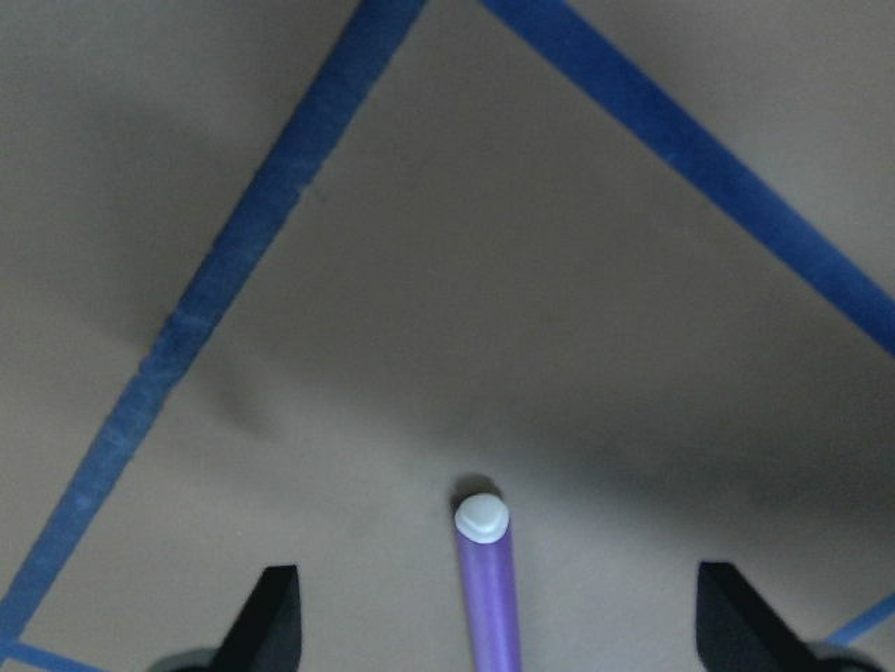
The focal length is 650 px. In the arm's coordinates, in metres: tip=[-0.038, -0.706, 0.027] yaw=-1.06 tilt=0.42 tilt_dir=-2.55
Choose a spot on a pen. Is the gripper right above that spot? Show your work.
Pen: at (485, 595)
Where the gripper would land: (493, 513)
Offset right in the image ~ -0.002 m
Offset up in the image ~ -0.034 m
Image right, in the arm's axes = (cos(yaw), sin(yaw)) = (cos(-1.06), sin(-1.06)) = (0.489, -0.872)
Image up, in the arm's axes = (-sin(yaw), cos(yaw)) = (0.872, 0.489)
Move = offset right * image right + offset up * image up = -0.002 * (0.489, -0.872) + (-0.034) * (0.872, 0.489) = (-0.031, -0.015) m
Target = tip + move = (-0.038, -0.706) + (-0.031, -0.015) = (-0.069, -0.721) m
Distance to move = sqrt((-0.031)**2 + (-0.015)**2) = 0.034 m
Lined up (within 0.02 m)? 0.034 >= 0.02, so no
